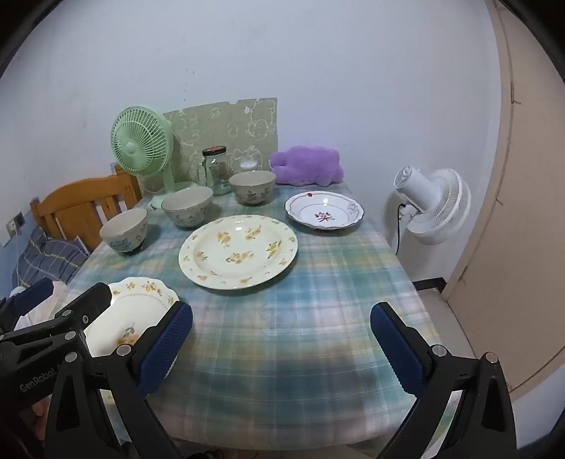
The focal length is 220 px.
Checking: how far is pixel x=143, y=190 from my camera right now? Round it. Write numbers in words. seventy-four centimetres
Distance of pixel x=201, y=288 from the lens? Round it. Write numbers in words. thirty-three centimetres
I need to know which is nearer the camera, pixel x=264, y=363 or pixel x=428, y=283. pixel x=264, y=363
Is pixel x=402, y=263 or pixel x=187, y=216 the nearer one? pixel x=187, y=216
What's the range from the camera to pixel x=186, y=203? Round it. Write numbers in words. fifty-one centimetres
